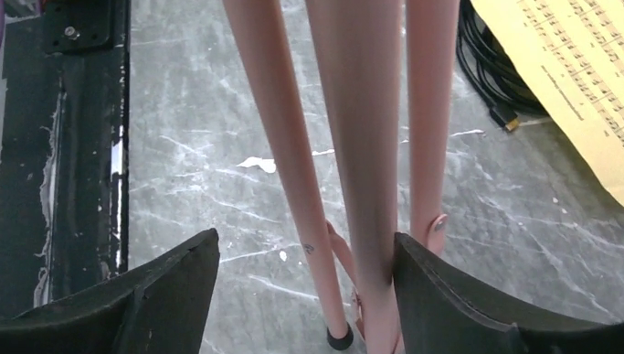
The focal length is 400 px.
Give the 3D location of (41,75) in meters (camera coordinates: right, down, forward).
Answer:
(-0.267, -0.100, 0.396)

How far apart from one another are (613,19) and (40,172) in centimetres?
51.9

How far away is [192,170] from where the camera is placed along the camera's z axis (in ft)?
1.169

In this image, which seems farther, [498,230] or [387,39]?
[498,230]

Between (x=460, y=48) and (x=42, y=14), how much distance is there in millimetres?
423

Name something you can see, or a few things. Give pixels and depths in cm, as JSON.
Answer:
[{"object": "folded tripod legs", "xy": [353, 112], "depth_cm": 9.6}]

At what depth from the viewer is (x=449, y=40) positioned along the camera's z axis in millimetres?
125

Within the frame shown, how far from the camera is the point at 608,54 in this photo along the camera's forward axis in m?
0.322

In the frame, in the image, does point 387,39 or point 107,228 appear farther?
point 107,228

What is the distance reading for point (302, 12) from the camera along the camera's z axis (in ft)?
1.293

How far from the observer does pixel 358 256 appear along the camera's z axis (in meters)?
0.139

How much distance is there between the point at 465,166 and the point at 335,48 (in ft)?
0.913

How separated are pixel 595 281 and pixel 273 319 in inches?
9.91

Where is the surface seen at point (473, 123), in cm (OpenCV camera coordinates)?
(14.1, -4.7, 34.4)

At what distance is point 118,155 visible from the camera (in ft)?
1.205

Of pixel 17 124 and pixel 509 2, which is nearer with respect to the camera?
pixel 509 2

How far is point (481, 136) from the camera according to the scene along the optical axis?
0.340 m

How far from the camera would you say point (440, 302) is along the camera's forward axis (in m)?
0.088
